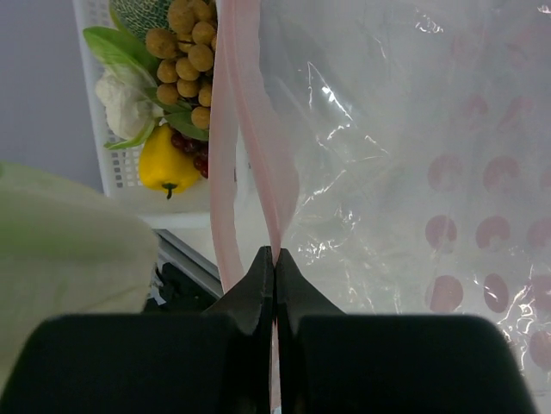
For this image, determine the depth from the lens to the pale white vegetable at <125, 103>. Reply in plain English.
The range from the camera to the pale white vegetable at <125, 103> is 0.384 m.
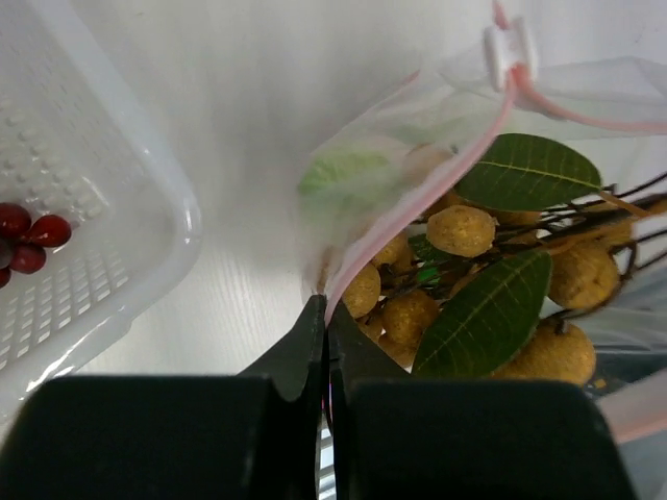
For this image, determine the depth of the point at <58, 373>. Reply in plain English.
The range from the camera to the point at <58, 373> is 0.182 m.
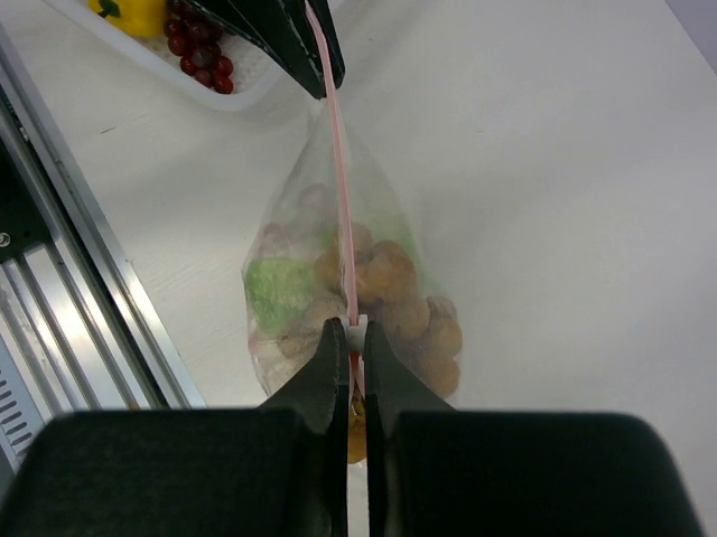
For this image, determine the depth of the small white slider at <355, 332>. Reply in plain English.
The range from the camera to the small white slider at <355, 332> is 0.131 m.
